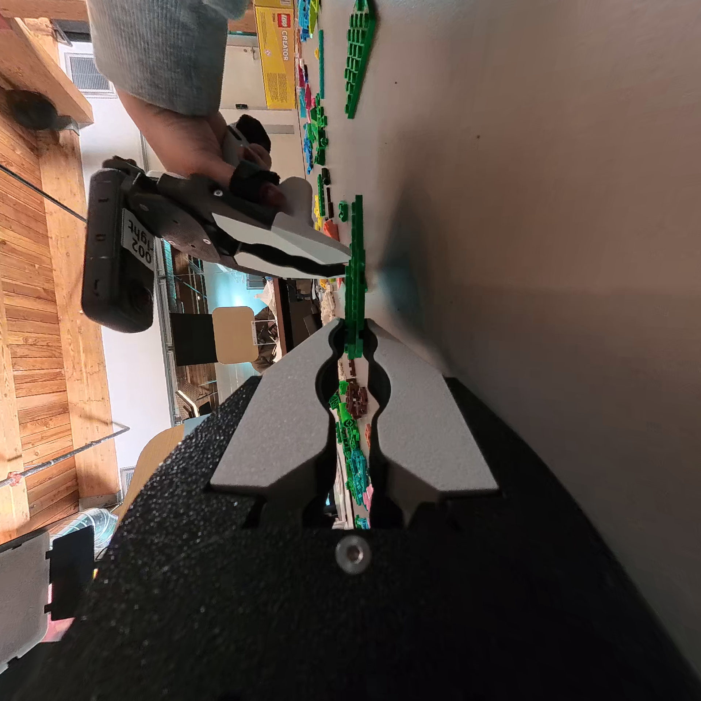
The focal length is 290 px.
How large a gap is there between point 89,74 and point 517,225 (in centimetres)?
580.0

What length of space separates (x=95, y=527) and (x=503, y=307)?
3.659m

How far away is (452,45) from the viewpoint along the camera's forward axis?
3.41 inches

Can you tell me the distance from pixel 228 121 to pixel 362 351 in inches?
198.82

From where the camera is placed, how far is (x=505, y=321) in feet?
0.255

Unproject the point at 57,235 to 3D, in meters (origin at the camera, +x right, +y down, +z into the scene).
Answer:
(-3.414, -1.338, 3.427)

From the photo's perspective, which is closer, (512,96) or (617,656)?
(617,656)

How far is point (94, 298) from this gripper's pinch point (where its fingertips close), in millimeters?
165

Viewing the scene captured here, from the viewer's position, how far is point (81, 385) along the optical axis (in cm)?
344.5

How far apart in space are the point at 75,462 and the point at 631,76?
15.914ft

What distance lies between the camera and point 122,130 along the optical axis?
11.985 ft

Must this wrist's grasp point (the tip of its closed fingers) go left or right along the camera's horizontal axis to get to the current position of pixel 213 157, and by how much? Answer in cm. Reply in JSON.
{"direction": "left", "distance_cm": 9.5}

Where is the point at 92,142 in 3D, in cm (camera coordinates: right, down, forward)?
(-314.5, -254.3, 359.1)

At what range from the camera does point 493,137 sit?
2.93 inches

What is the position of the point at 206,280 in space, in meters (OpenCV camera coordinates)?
(-1.921, -0.935, 3.913)

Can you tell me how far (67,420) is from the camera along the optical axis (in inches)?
133.33

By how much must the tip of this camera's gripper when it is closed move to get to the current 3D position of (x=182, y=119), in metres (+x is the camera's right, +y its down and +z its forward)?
(-0.115, -0.142, 0.048)

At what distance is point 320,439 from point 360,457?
233 mm

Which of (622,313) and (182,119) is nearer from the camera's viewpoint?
(622,313)

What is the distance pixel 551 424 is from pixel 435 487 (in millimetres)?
30

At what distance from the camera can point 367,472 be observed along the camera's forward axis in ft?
0.915

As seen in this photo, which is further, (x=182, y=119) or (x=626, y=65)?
(x=182, y=119)

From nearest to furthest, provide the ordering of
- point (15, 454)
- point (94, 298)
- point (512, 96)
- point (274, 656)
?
point (274, 656) → point (512, 96) → point (94, 298) → point (15, 454)

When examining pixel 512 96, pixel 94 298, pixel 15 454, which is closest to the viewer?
pixel 512 96

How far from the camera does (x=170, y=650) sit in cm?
4.0

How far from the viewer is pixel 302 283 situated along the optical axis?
3615mm

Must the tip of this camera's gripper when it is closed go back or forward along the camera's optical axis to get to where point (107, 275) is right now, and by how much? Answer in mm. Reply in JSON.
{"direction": "forward", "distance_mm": 36}
